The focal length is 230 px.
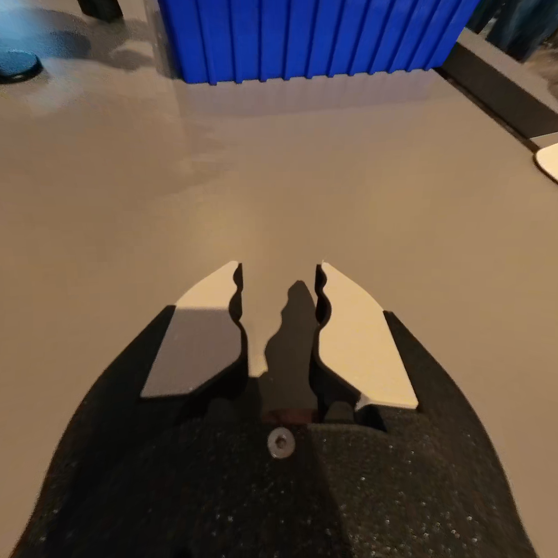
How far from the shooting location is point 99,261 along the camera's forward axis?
17.5cm

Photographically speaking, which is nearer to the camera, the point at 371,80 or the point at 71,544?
the point at 71,544

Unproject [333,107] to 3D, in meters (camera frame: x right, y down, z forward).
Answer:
(0.068, -0.213, 0.291)

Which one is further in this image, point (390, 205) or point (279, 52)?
point (279, 52)

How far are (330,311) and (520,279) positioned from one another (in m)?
0.217

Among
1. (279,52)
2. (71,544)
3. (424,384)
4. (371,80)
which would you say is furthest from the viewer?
(371,80)

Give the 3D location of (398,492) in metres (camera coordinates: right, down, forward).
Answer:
(0.022, 0.040, 0.044)

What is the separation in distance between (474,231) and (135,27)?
0.516 metres

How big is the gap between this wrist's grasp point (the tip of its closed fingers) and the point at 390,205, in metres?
0.149

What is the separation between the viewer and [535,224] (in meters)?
0.231

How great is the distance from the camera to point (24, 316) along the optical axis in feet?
0.503

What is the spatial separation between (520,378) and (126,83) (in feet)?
1.549

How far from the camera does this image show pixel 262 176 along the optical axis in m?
0.229

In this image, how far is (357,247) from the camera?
20.2cm

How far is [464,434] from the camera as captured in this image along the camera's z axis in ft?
0.185

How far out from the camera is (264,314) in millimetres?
168

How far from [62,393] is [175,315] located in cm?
11.4

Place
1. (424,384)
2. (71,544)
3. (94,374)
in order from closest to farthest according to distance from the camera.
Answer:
(71,544)
(424,384)
(94,374)

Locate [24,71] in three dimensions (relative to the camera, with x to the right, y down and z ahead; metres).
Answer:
(-0.280, -0.229, 0.258)

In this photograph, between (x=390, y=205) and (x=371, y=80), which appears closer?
(x=390, y=205)

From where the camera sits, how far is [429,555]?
3.8 centimetres

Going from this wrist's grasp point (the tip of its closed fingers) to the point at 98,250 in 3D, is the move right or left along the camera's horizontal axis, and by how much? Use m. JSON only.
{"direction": "left", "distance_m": 0.138}

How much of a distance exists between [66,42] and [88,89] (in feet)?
0.375

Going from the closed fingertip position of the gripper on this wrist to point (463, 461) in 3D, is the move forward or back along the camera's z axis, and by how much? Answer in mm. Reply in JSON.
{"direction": "back", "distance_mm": 93}

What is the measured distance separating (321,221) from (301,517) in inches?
7.75

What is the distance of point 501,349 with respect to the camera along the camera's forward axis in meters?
0.172

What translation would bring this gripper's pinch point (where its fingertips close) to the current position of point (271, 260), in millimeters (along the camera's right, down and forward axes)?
(-7, -7, 44)
